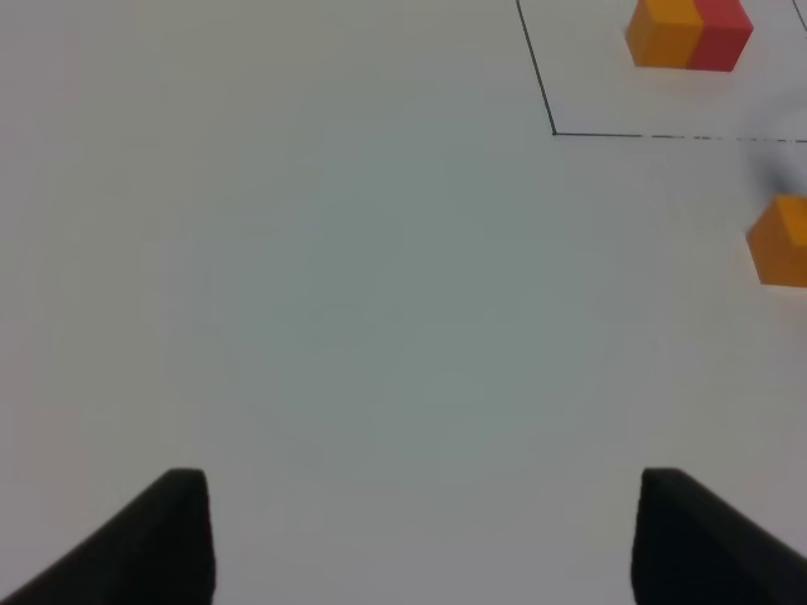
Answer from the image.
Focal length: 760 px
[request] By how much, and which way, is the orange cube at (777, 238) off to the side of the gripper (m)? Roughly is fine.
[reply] 0.22 metres to the right
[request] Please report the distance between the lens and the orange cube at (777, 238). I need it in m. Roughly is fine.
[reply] 0.46 metres
